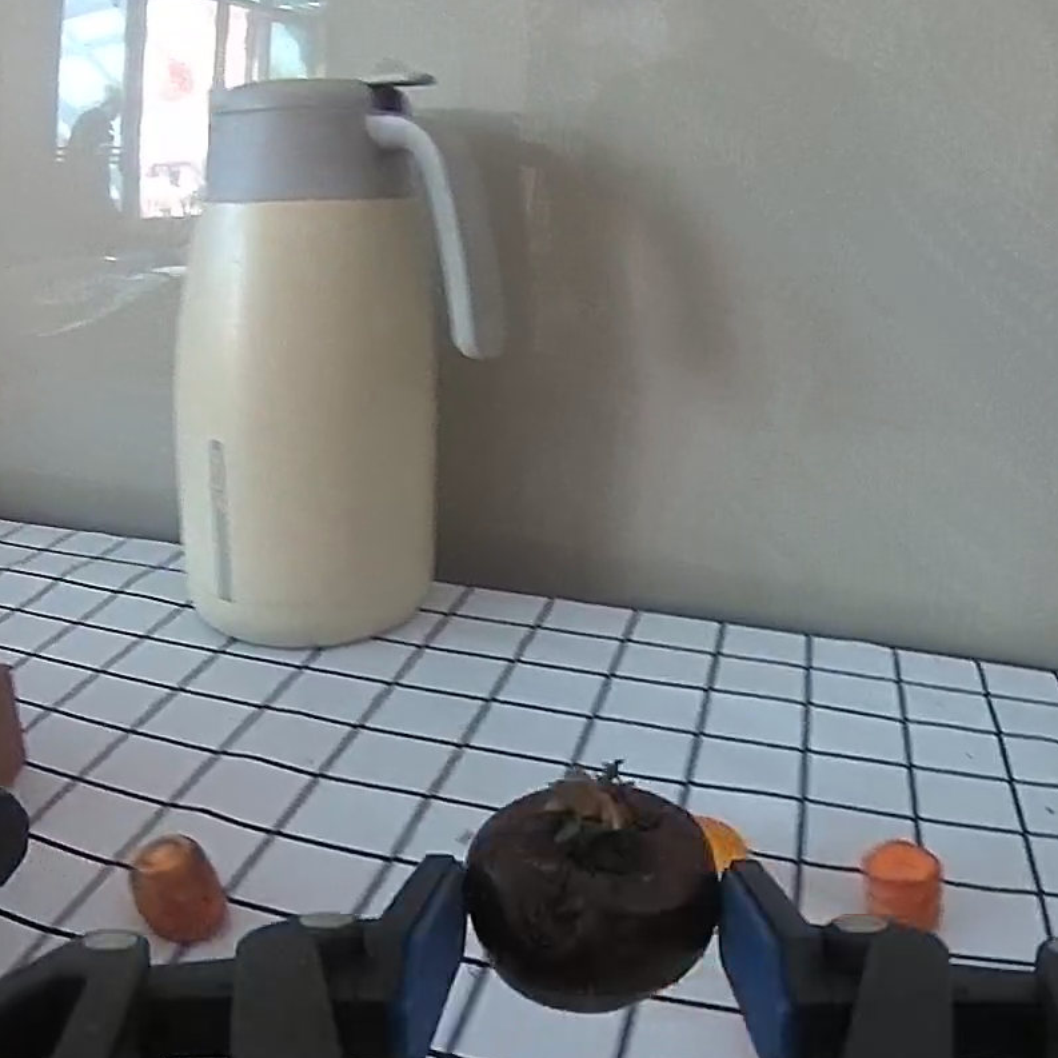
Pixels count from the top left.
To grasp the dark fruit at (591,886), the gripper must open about 3.5 cm.
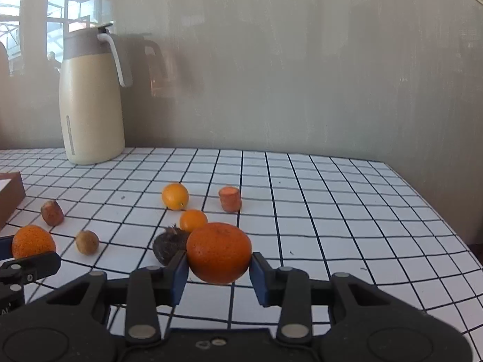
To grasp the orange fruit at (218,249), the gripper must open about 3.5 cm.
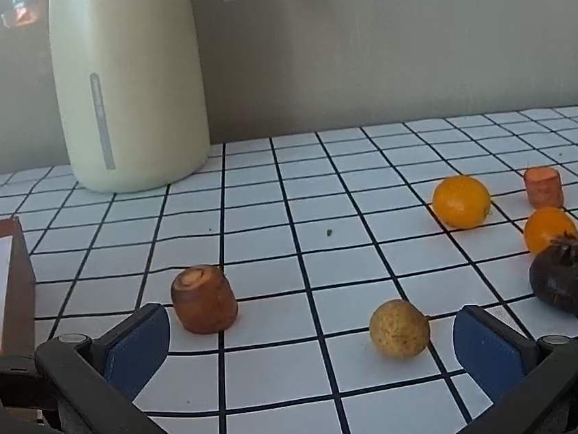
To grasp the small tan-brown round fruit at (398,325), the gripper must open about 2.6 cm.
